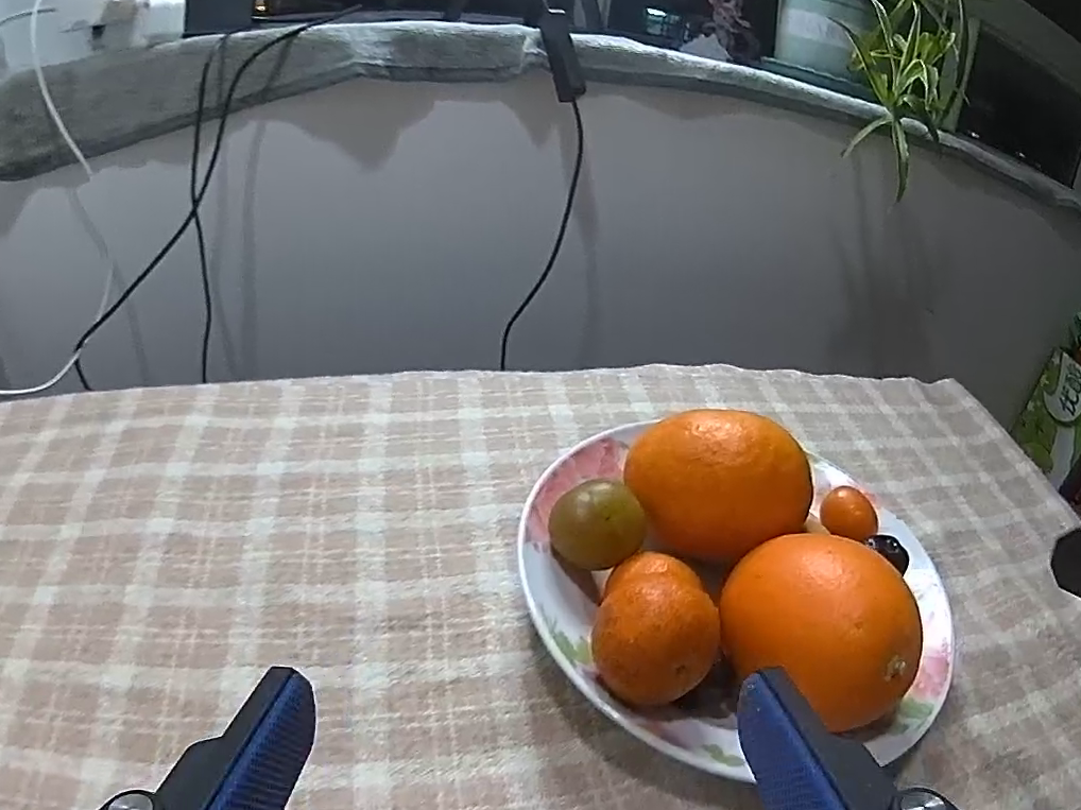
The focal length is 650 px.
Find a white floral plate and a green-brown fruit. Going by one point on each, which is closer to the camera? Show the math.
White floral plate: at (928, 709), depth ≈ 18.9 cm
Green-brown fruit: at (596, 523), depth ≈ 22.1 cm
Compare the depths: 18.9 < 22.1
Closer to the camera: white floral plate
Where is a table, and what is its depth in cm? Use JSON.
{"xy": [116, 539], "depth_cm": 24.7}
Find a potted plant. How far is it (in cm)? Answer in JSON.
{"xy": [848, 9], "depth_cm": 39.7}
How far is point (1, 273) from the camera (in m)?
0.388
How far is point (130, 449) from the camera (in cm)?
29.0
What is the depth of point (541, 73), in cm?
39.0
